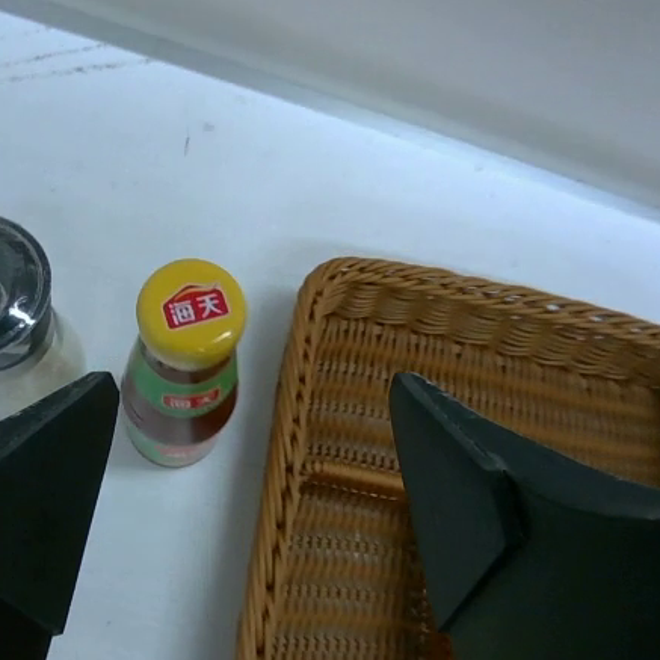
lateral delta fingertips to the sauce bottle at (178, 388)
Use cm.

Left 2.6cm

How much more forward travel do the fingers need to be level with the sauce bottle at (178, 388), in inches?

1.1in

